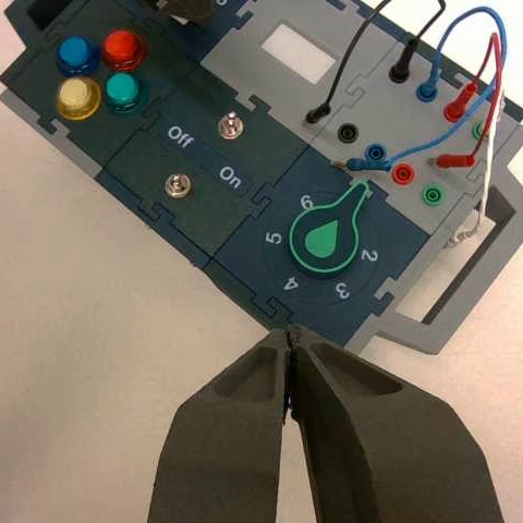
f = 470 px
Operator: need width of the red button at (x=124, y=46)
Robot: 3.0 centimeters
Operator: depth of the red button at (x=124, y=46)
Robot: 32.1 centimeters
